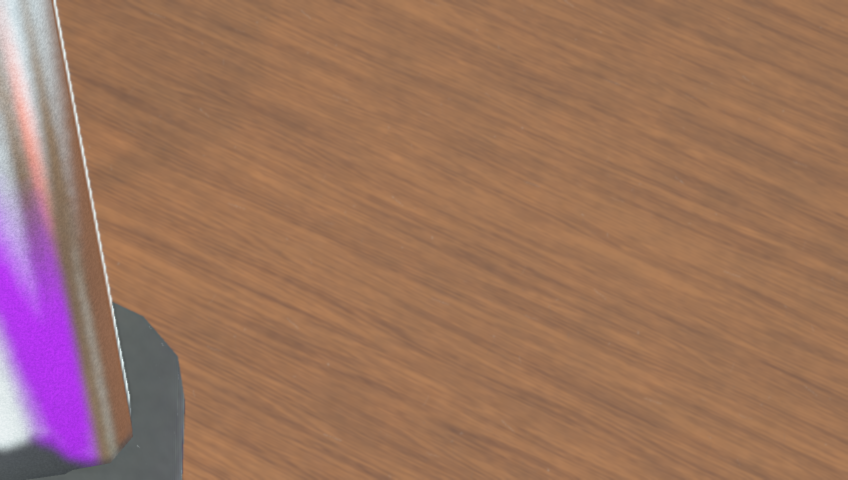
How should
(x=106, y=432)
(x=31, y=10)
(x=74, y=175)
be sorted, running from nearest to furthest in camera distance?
(x=31, y=10)
(x=74, y=175)
(x=106, y=432)

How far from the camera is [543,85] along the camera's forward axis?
2.731 metres

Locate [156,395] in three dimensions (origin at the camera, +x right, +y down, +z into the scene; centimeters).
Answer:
(-8.1, 4.7, 70.1)

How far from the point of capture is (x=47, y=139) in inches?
23.11

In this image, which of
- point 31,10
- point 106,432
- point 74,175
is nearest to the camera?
point 31,10

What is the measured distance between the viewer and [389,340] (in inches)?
92.25

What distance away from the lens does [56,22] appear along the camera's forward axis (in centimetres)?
58.6

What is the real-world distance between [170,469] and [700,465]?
164.6 centimetres

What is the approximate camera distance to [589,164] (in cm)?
263.0

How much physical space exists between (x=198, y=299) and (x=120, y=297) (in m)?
0.078

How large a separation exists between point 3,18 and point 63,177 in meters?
0.057

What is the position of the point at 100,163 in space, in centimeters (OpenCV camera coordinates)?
(-34.3, -8.1, 246.9)

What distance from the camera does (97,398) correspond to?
2.119 ft

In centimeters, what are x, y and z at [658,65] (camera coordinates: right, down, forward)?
(28.3, -21.1, 280.7)

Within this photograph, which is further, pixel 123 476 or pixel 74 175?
pixel 123 476

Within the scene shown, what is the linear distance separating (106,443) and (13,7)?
15.1cm

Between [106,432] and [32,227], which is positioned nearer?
[32,227]

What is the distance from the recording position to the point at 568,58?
2.783 meters

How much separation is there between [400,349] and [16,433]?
1.706m

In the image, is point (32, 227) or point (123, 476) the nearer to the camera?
point (32, 227)

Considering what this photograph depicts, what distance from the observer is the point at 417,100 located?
2661 millimetres

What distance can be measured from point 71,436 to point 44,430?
0.010 metres

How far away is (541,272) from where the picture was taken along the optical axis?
2.469m
